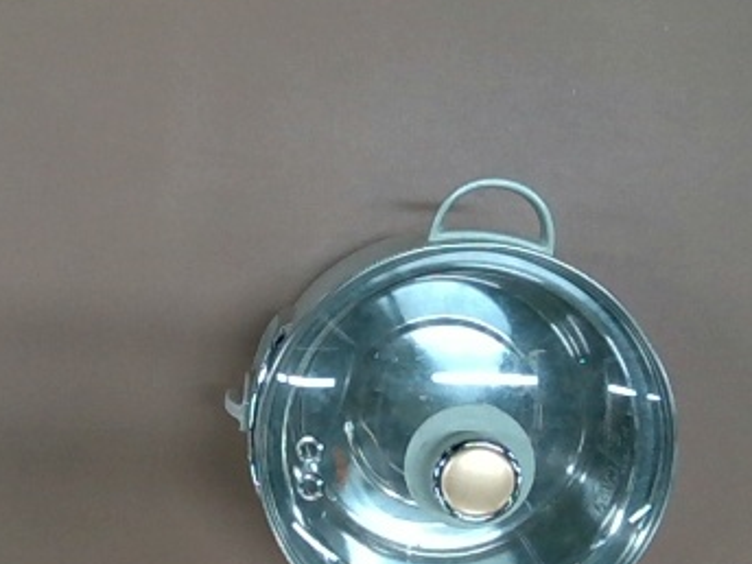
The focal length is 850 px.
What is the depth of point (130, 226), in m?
0.60
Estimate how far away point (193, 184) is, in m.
0.60
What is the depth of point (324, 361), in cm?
53.3
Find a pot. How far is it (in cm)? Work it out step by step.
Position in the image: (455, 412)
Opposite edges: (283, 549), (637, 328)
Apparent size = sqrt((637 - 283)^2 + (549 - 328)^2) = 417 px
Actual size ≈ 23.6 cm
Depth = focal length * actual size / apparent size = 850 * 23.6 / 417 = 48.1 cm
